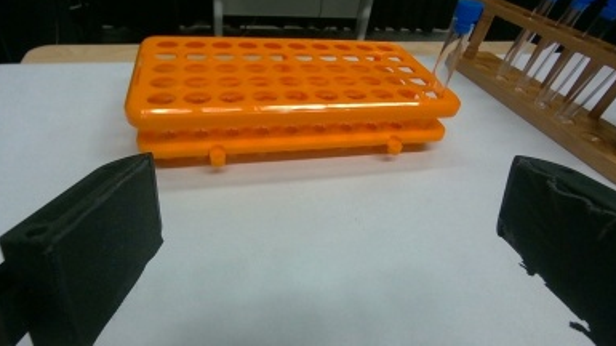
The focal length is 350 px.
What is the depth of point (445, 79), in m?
0.264
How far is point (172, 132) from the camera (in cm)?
23.6
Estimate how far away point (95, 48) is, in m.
0.422
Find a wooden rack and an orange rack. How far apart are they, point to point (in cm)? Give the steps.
Wooden rack: at (600, 141), depth ≈ 31.6 cm
Orange rack: at (231, 95), depth ≈ 23.9 cm
Difference in the image plane ≈ 32.5 cm
Depth difference = 31.6 − 23.9 = 7.7 cm
Straight-line distance = √(difference in the image plane² + depth difference²) = √(32.5² + 7.7²) = 33.4 cm
